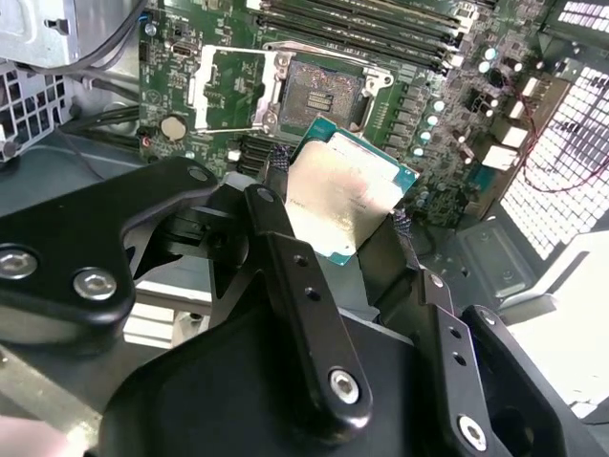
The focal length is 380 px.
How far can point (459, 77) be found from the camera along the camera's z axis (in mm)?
291

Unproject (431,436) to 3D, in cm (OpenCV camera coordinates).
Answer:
(2.3, 3.7, 6.7)

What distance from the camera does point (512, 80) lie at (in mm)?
289

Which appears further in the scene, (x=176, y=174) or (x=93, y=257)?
(x=176, y=174)

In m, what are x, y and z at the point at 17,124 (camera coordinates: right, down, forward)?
(-0.200, -0.072, 0.261)

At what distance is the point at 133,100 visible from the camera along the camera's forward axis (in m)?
0.318

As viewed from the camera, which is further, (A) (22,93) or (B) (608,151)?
(A) (22,93)

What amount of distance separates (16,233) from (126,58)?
0.290 metres

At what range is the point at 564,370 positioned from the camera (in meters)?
0.263

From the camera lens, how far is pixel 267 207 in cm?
10.5

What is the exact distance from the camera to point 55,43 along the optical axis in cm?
20.7

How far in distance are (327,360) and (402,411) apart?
0.020 meters

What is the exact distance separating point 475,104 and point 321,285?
274 mm

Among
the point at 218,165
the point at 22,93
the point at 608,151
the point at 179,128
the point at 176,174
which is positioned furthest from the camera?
the point at 218,165

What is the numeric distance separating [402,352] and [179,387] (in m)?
0.051

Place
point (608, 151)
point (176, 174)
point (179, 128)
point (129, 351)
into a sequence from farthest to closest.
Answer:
point (179, 128) → point (608, 151) → point (176, 174) → point (129, 351)

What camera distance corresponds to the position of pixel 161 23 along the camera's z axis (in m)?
0.274

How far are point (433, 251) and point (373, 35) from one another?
18.3 cm

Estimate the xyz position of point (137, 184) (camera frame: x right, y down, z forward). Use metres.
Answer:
(-0.039, -0.010, 0.088)

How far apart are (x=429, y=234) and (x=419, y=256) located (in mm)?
37

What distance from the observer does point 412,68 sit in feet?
0.942

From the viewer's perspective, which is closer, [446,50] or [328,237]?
[328,237]

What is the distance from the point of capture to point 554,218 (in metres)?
0.251
